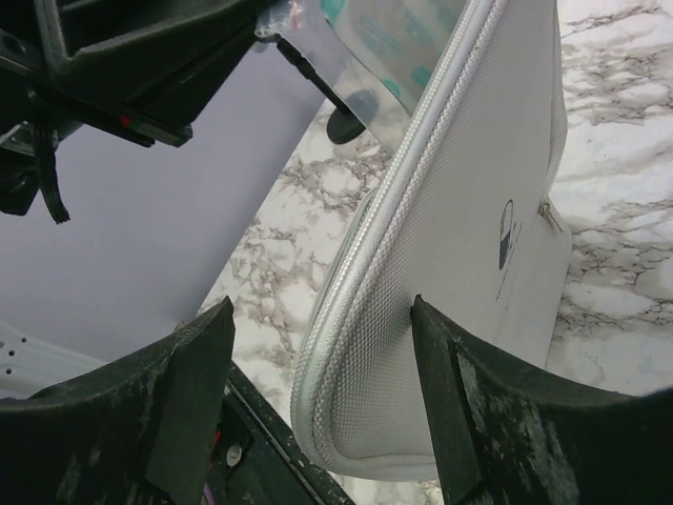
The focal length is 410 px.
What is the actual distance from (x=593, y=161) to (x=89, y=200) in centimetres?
75.3

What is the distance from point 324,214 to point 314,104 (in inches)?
13.47

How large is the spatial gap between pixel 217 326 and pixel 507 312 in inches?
7.40

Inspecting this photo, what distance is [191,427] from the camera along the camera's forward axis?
10.3 cm

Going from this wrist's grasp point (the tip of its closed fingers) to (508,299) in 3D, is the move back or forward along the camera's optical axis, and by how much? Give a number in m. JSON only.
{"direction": "forward", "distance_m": 0.097}

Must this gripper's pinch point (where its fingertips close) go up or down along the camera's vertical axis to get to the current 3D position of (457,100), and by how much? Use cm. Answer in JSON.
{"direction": "up", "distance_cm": 7.1}

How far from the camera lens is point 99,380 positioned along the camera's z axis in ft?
0.263

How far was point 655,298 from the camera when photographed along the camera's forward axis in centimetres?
33.1

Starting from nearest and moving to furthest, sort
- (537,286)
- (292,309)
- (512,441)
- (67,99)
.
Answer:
1. (512,441)
2. (67,99)
3. (537,286)
4. (292,309)

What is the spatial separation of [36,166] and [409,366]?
200 mm

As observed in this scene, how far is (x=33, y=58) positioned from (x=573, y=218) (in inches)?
16.98

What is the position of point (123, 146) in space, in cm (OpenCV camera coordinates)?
(-37.9, -19.0, 72.0)

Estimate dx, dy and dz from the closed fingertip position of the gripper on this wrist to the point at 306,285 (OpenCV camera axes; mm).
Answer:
(-45, 28, 492)

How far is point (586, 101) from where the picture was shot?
0.458 m

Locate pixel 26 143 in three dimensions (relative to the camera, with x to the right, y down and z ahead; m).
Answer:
(-0.134, -0.048, 0.175)

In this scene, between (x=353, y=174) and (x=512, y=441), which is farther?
(x=353, y=174)

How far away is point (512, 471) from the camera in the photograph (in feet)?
0.216

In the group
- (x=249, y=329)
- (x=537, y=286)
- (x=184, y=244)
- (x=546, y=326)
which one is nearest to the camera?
(x=537, y=286)

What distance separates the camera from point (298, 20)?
0.136 metres

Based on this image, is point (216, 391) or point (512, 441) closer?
point (512, 441)

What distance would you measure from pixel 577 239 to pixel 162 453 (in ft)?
1.350

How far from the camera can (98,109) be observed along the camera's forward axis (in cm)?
15.4

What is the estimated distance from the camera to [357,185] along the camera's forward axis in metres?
0.671

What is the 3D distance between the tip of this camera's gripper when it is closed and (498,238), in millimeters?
99

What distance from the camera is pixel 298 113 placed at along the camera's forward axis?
0.895m

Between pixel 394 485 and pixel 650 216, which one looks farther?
pixel 394 485

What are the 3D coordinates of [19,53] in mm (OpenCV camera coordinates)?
(-101, -63, 129)
